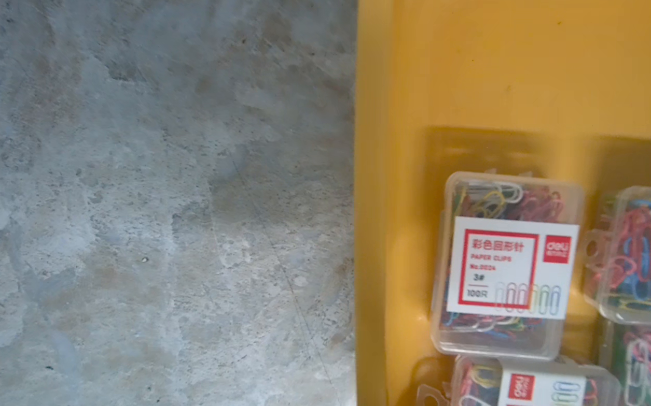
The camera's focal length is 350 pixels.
the spot at pixel <349, 166> ↔ the spot at pixel <611, 77> distance (inches)	5
the spot at pixel <142, 76> ↔ the spot at pixel <359, 63> distance (inches)	5
the spot at pixel <52, 355> ↔ the spot at pixel <174, 128> distance (inches)	4
depth to the spot at pixel <349, 166> (inches)	6
the spot at pixel <611, 77> camera range (inches)	5
